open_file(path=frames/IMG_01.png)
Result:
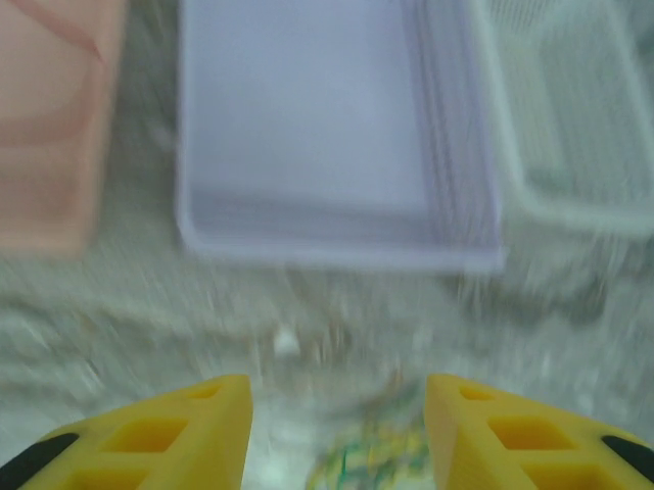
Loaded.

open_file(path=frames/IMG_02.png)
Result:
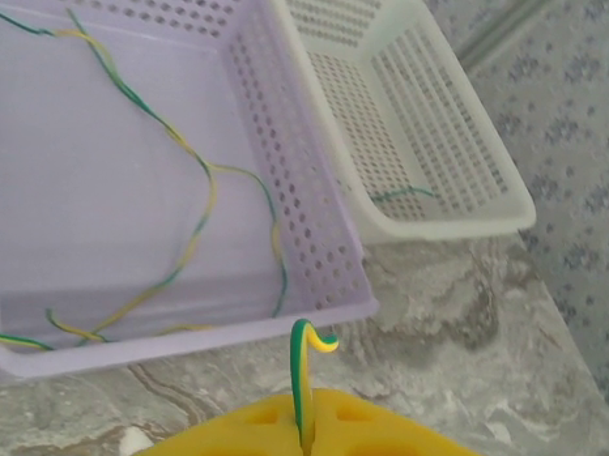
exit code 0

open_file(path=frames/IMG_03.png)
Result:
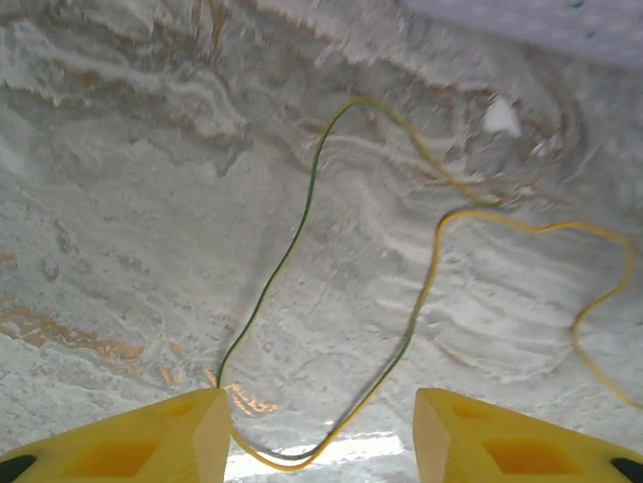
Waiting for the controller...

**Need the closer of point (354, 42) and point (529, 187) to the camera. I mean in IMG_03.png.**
point (354, 42)

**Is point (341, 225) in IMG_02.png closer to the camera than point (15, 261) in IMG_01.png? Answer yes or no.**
no

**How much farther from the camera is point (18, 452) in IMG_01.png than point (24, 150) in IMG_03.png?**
0.086 m

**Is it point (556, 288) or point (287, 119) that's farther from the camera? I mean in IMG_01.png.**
point (556, 288)

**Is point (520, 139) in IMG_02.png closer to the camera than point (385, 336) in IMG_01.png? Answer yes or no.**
no

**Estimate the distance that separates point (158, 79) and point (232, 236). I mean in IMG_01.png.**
about 0.139 m

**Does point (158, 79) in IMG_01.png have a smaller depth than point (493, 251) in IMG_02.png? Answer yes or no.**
yes

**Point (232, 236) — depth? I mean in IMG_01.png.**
about 0.308 m

